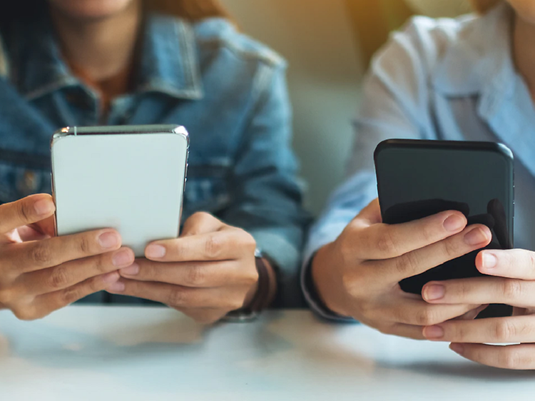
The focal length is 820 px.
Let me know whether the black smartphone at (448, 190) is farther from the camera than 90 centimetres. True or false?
false
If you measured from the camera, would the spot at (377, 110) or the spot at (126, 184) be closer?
the spot at (126, 184)
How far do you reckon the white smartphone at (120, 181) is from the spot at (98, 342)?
approx. 11 centimetres
